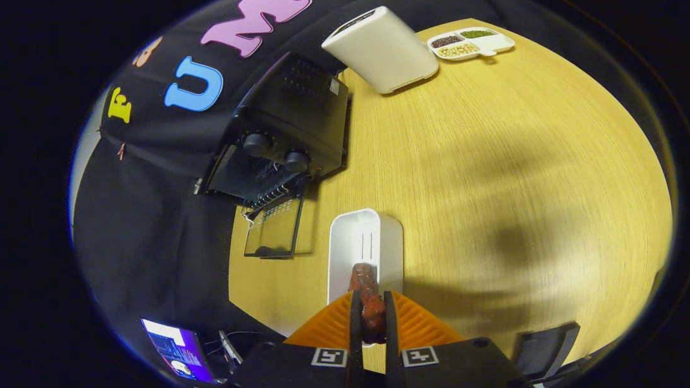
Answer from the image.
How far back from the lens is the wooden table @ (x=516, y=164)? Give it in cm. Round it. I'd estimate 15 centimeters.
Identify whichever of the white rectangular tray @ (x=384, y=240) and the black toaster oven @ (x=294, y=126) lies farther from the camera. I think the black toaster oven.
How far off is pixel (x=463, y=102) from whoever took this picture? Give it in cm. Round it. Maybe 22 centimeters.
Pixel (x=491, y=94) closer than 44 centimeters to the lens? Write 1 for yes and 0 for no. 1
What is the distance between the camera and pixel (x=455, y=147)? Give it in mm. About 210 millimeters from the camera.
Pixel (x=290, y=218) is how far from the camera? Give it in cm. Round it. Estimated at 42 centimeters.
